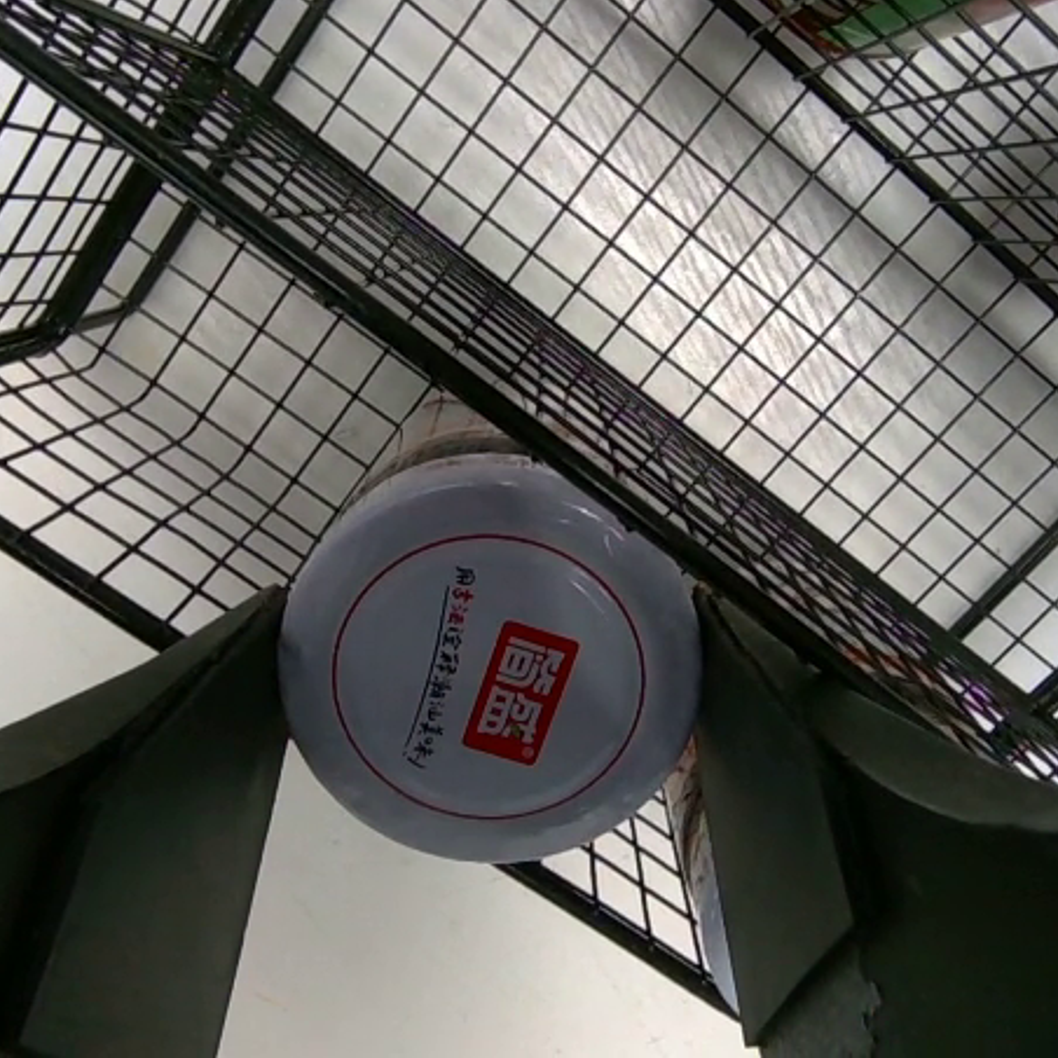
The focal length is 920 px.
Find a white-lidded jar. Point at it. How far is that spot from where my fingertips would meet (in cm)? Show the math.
Where the fingertips would meet: at (495, 612), depth ≈ 14.9 cm
White-lidded jar: at (490, 647), depth ≈ 12.2 cm
Ahead = object depth - fingertip depth = 12.2 - 14.9 = -2.7 cm
Right of the fingertips ≈ 0.0 cm
Down from the fingertips ≈ 0.2 cm
Straight-line distance = √(ahead² + right² + down²) = √((-2.7)² + 0.0² + 0.2²) = 2.7 cm
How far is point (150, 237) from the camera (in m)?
0.238
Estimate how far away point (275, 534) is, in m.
0.263
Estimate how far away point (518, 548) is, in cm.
11.9
